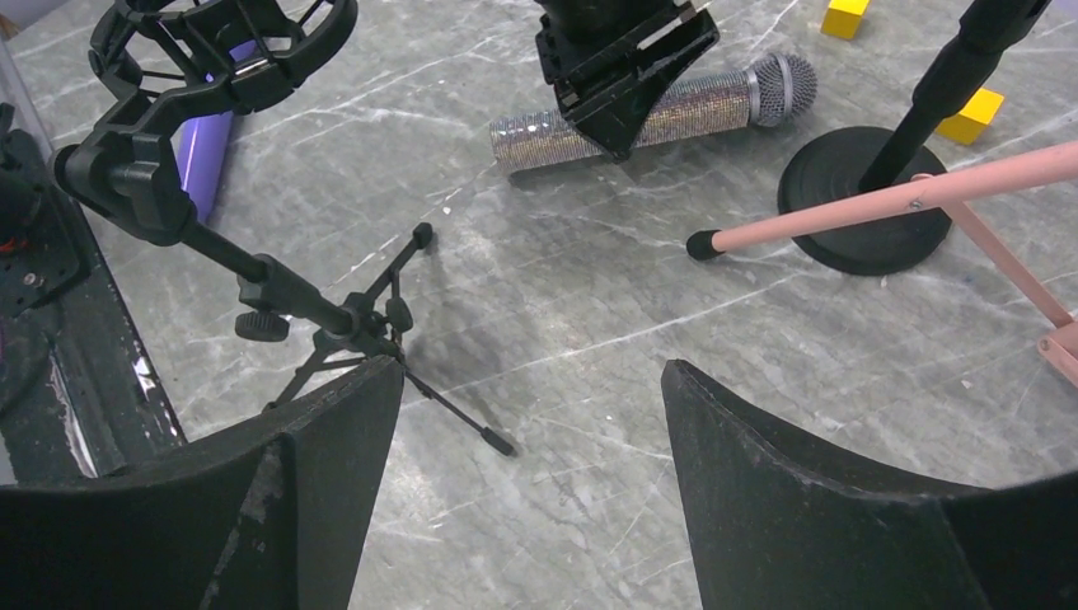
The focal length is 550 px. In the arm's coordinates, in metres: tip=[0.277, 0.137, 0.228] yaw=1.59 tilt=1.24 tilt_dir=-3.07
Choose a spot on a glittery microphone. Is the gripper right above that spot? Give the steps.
Glittery microphone: pixel (765, 94)
Going straight down, the gripper lands at: (595, 453)
Gap right in the picture: about 0.127 m
Gap up in the picture: about 0.231 m
Picture right, in the arm's axes = (cos(yaw), sin(yaw)) = (cos(1.59), sin(1.59)) = (-0.019, 1.000)
Picture up, in the arm's axes = (-sin(yaw), cos(yaw)) = (-1.000, -0.019)
Move = gap right * picture right + gap up * picture up = 0.127 * (-0.019, 1.000) + 0.231 * (-1.000, -0.019) = (-0.233, 0.123) m
New position = tip + move = (0.277, 0.137) + (-0.233, 0.123) = (0.044, 0.260) m
Distance to move = sqrt((-0.233)^2 + 0.123^2) = 0.263 m
Lined up (within 0.02 m)? 0.263 >= 0.02, so no
